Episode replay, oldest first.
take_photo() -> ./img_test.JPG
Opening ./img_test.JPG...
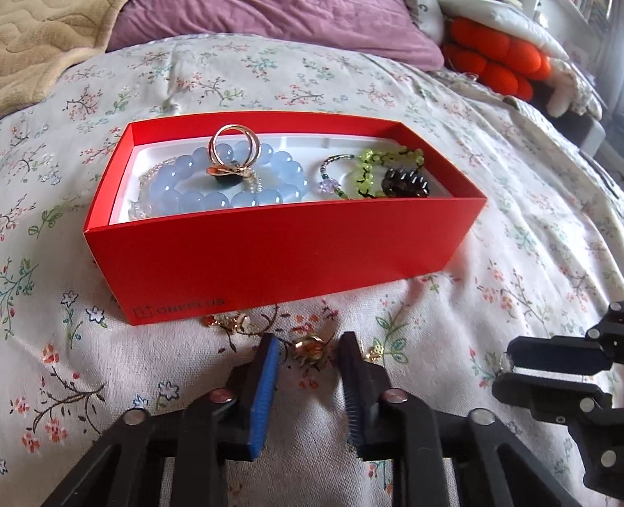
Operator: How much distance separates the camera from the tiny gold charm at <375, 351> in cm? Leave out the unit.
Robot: 12.8
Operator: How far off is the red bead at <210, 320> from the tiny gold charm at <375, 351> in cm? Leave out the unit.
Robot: 7.7
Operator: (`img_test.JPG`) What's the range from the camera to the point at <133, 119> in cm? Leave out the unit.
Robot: 21.0
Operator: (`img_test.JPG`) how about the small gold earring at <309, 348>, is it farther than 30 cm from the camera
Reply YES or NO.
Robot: NO
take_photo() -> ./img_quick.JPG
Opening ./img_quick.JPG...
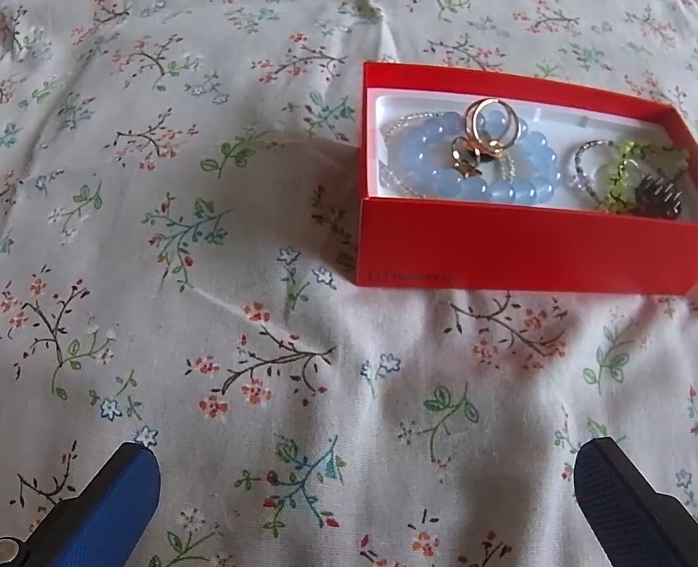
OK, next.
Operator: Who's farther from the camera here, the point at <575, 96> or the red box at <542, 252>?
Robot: point at <575, 96>
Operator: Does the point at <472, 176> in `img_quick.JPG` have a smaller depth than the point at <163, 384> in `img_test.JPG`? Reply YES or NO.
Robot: NO
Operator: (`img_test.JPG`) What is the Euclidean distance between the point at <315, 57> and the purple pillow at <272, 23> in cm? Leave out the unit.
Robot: 23.7
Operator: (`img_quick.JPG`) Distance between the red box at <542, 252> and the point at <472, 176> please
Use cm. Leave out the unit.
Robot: 4.3
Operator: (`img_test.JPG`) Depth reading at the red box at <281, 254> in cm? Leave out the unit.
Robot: 10.7
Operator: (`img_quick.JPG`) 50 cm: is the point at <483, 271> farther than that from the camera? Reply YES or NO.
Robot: NO
